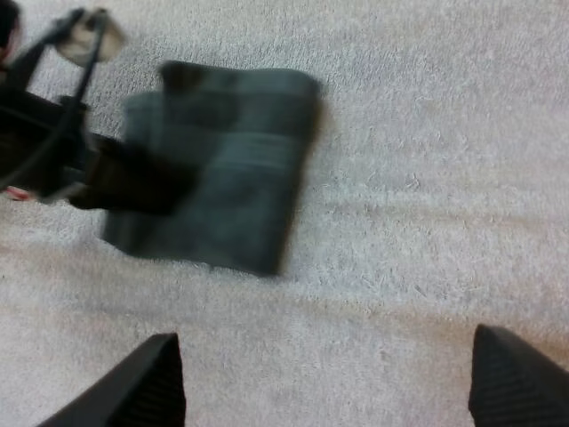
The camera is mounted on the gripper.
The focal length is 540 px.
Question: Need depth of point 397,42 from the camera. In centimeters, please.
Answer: 42.2 cm

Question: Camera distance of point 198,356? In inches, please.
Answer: 16.2 in

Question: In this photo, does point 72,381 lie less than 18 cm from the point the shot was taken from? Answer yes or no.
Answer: no

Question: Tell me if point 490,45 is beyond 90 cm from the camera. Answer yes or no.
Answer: no

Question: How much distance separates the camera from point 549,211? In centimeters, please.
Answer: 34.3 cm

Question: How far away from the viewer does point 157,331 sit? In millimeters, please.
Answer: 430 mm

